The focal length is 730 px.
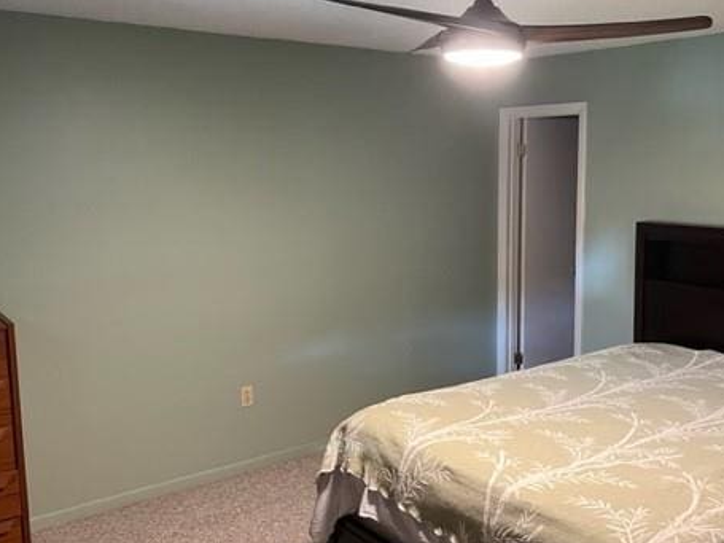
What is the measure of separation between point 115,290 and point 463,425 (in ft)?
5.91

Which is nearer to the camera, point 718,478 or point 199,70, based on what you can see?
point 718,478

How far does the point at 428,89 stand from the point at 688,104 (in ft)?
4.91

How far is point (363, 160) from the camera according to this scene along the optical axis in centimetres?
419

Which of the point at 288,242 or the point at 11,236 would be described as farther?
the point at 288,242

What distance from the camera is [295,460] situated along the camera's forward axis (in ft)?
13.5

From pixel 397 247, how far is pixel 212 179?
1.23 m

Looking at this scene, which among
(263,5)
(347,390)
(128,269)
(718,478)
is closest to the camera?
(718,478)

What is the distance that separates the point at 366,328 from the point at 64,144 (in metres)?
1.92

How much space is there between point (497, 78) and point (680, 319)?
6.20 feet

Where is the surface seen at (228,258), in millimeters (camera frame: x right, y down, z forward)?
(-679, -66, 3789)

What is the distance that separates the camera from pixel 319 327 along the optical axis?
4146 millimetres

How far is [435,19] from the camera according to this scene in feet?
6.53

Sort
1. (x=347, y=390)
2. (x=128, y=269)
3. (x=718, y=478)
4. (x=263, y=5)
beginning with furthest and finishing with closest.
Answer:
1. (x=347, y=390)
2. (x=128, y=269)
3. (x=263, y=5)
4. (x=718, y=478)

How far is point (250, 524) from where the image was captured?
133 inches

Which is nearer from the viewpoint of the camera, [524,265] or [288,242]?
[288,242]

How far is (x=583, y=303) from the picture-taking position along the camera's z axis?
14.2 ft

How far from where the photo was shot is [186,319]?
370cm

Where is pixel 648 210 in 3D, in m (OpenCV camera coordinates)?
(1.58, -0.33, 3.96)

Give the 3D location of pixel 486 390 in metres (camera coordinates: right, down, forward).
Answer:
(0.51, 0.49, 3.02)

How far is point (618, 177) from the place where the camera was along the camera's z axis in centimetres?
409

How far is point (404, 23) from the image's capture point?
129 inches

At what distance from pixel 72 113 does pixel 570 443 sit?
98.2 inches
